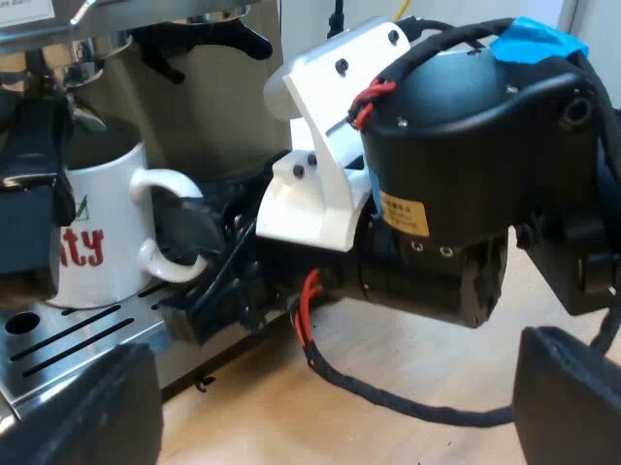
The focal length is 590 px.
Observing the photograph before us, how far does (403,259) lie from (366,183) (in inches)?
1.36

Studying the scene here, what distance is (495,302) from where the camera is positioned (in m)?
0.26

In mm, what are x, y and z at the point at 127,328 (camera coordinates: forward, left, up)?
(347, 112, -48)

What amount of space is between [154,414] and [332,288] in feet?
0.52

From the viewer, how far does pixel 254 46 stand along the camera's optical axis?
376mm

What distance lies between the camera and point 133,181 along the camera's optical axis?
331mm

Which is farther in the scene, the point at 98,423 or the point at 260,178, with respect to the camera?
the point at 260,178

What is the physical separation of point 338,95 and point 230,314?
0.11 meters

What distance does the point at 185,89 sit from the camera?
0.42m

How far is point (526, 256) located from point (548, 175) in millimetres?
329

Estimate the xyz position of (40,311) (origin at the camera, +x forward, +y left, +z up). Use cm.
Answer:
(35.5, 16.6, -3.8)

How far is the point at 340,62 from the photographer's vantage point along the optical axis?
0.800 ft

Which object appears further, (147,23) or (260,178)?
(260,178)

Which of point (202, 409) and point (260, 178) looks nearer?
point (260, 178)

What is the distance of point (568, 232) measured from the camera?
0.22 m

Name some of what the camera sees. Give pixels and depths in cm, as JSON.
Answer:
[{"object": "espresso machine", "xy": [208, 116], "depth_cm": 44.3}, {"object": "white mug", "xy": [97, 232], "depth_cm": 32.6}]

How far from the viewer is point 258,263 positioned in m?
0.28

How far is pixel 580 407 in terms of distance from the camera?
9.4 cm
